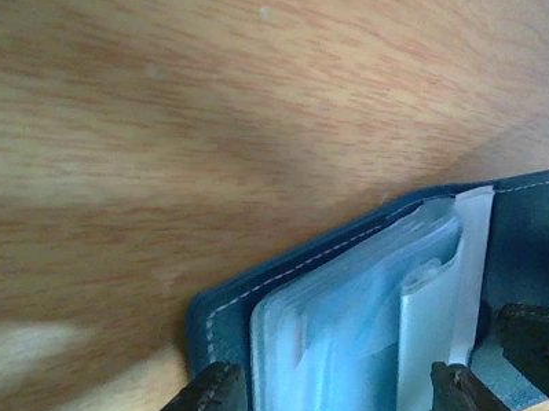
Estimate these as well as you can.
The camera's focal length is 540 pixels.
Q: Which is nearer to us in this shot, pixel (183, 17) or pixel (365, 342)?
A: That's pixel (183, 17).
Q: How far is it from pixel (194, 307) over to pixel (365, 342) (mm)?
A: ~44 millimetres
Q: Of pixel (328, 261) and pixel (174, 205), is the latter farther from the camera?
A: no
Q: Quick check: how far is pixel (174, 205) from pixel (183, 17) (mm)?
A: Roughly 32 millimetres in a straight line.
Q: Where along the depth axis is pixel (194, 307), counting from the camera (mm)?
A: 104 millimetres or so.
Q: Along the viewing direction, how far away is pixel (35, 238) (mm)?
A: It's roughly 83 millimetres from the lens.
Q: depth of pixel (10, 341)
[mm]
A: I'd say 85 millimetres.
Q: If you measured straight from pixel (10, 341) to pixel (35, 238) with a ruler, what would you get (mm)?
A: My estimate is 16 millimetres.
